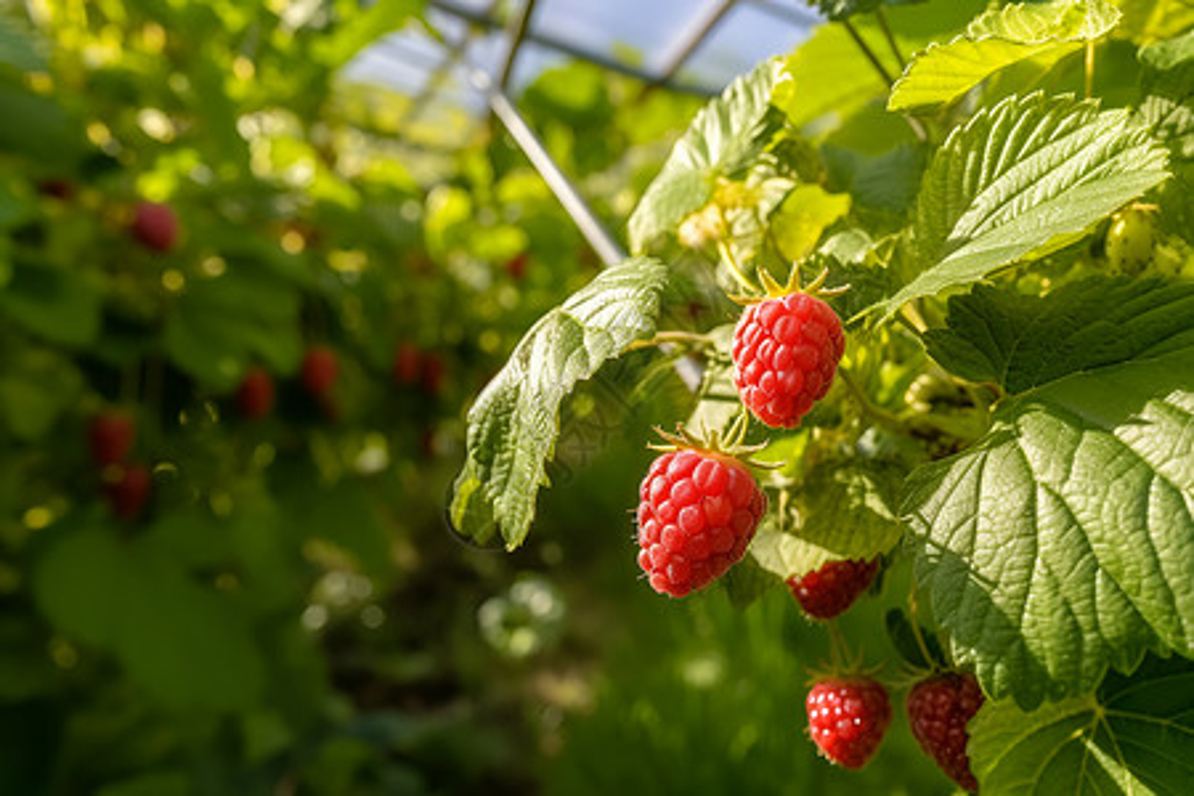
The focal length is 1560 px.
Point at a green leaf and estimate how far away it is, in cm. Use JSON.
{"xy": [539, 396], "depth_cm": 23.8}
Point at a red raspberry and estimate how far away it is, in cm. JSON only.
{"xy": [696, 518], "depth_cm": 23.8}
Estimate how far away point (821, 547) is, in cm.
25.2
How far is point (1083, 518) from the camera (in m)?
0.218
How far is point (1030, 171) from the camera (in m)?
0.240
